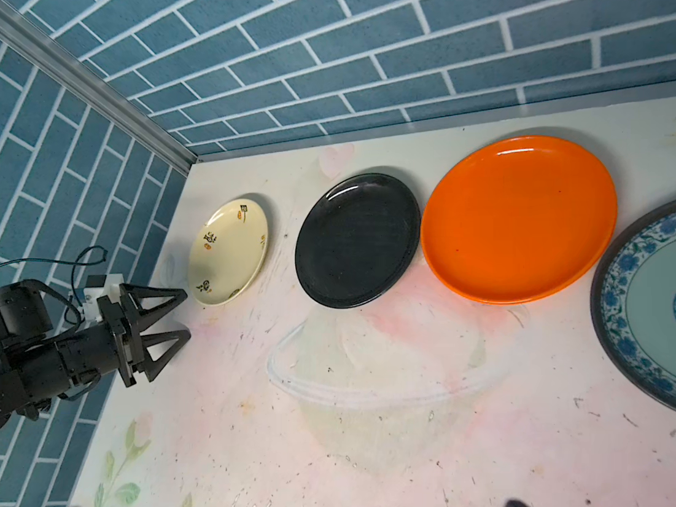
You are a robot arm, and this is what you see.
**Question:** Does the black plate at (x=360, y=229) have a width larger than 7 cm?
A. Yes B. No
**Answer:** A

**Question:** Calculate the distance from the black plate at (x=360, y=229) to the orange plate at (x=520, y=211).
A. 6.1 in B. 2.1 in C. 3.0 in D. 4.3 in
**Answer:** A

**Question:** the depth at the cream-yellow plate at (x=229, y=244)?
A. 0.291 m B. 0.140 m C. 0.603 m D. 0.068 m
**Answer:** C

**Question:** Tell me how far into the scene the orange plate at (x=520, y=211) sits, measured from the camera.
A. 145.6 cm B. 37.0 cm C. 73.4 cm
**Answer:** B

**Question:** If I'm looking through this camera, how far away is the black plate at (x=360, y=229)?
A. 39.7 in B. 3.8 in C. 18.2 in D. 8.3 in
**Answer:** C

